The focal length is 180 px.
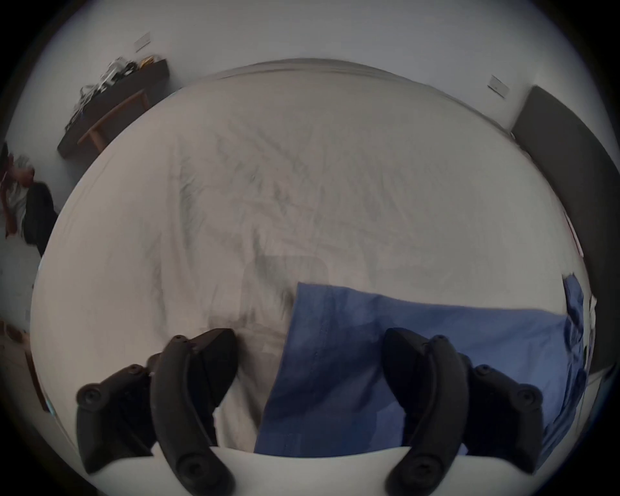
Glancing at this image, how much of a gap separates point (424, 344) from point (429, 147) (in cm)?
25.7

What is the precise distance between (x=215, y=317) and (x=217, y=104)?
39.7cm

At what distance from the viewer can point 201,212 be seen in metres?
0.129

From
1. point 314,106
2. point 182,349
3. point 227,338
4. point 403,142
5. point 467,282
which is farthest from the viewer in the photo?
point 314,106

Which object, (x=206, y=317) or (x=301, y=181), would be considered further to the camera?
(x=301, y=181)

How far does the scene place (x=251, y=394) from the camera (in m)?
0.076

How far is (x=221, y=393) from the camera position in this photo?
66 millimetres

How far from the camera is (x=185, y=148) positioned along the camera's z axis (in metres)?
0.180

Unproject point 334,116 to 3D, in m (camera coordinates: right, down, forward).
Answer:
(0.035, -0.190, 0.218)

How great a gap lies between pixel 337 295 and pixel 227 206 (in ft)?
0.344

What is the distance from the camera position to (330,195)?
0.455 ft

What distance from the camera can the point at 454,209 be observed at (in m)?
0.141

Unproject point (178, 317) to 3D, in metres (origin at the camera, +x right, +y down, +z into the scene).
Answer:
(-0.083, 0.043, 0.091)

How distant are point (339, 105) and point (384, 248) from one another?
0.275 metres

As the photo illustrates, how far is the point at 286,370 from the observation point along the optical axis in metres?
0.083

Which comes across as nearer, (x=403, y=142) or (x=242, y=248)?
(x=242, y=248)

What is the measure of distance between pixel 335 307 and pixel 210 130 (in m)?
0.273

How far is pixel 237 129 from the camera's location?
19.5 centimetres

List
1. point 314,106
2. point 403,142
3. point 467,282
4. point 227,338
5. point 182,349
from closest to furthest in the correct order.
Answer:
point 182,349, point 227,338, point 467,282, point 403,142, point 314,106

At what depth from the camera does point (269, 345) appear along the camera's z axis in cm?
8.9

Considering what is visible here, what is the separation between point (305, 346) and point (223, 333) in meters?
0.045

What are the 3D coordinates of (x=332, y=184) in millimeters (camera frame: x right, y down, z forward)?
(19, -53, 145)

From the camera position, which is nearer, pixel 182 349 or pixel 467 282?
pixel 182 349
